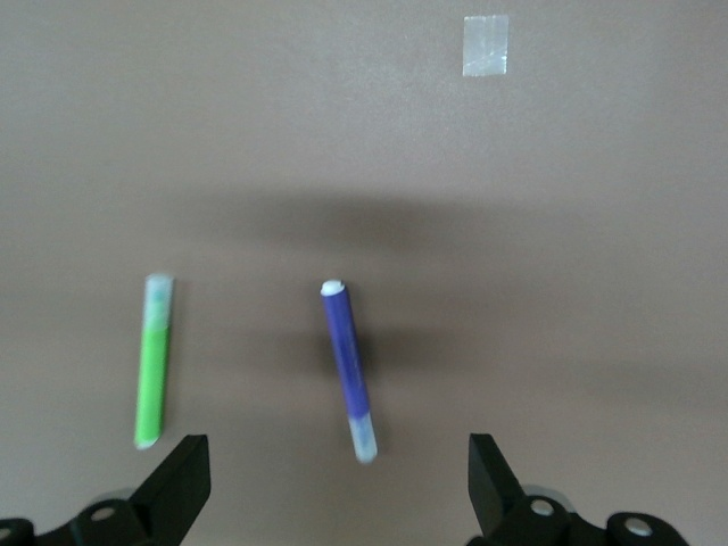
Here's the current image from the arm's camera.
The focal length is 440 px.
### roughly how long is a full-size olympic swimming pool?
50 metres

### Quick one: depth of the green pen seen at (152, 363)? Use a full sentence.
From the lens, the green pen seen at (152, 363) is about 12.1 inches away.

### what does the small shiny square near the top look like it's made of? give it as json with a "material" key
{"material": "clear plastic tape"}

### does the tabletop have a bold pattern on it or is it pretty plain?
it's pretty plain, just a greyish surface with some soft shadows across it.

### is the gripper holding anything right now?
no, nothing

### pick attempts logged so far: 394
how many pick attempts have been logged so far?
394 pick attempts

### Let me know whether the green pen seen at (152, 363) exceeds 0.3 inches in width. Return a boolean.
true

